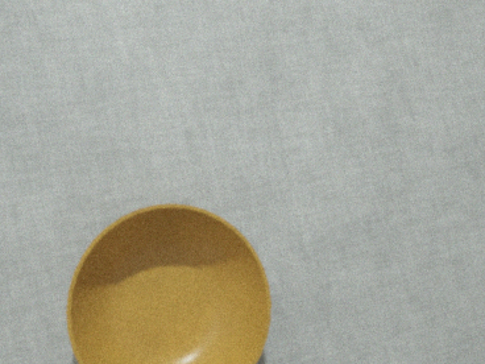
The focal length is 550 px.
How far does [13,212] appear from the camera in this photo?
414 millimetres

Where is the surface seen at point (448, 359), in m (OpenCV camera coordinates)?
(0.194, 0.167, 0.520)

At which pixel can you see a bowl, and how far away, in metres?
[169, 310], 0.436 metres

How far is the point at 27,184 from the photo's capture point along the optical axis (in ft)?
1.382

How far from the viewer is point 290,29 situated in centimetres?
53.0

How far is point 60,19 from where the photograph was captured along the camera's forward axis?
0.456m

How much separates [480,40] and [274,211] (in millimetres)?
318

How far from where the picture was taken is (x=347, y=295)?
496 mm

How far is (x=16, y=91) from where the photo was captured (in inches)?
17.01

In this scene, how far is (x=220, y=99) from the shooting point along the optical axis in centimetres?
49.1

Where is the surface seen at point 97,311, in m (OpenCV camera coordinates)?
(-0.110, 0.099, 0.409)

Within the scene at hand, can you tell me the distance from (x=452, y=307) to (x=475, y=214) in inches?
3.86

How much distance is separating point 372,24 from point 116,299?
37.1 cm

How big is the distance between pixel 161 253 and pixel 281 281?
0.361ft

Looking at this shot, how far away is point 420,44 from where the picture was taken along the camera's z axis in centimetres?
58.1
